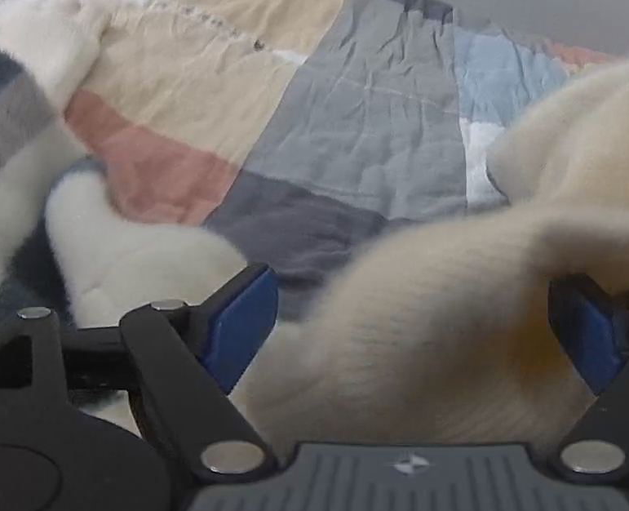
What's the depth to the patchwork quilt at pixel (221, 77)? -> That's 51.3 cm.
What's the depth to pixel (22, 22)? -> That's 45.3 cm.
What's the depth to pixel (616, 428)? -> That's 6.6 cm.
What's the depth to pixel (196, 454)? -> That's 6.9 cm.
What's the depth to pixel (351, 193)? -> That's 42.4 cm.
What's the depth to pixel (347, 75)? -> That's 57.6 cm.
